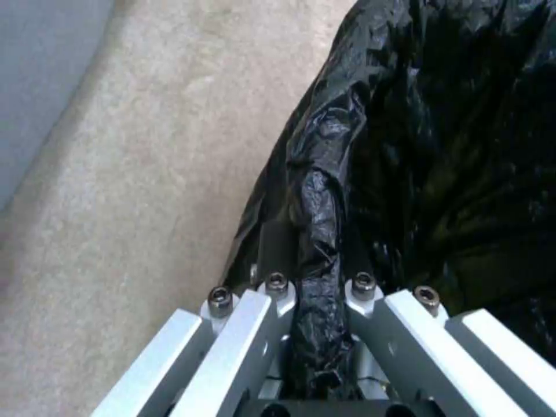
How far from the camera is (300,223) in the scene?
0.10 metres

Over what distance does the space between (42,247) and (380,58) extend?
1.244 feet

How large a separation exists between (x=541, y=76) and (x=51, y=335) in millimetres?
442

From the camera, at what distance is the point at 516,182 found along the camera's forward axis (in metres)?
0.18

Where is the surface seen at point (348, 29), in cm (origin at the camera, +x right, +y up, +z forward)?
(3.4, 6.7, 14.1)

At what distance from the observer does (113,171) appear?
0.37m

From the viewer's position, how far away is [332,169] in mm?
109

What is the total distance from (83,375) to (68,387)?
1.4 cm

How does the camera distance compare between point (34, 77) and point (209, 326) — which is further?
point (34, 77)

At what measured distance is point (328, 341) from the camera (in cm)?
8.6

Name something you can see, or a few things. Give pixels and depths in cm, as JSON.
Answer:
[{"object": "black bag", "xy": [452, 145], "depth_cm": 19.5}]

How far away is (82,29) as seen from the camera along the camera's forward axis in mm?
366

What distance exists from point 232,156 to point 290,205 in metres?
0.33

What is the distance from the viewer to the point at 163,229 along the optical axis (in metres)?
0.36

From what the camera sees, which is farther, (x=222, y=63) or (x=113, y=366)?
(x=222, y=63)

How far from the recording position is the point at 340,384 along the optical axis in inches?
3.38

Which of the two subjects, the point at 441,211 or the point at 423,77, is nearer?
the point at 423,77

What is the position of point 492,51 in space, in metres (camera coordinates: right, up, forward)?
(0.121, 0.068, 0.161)
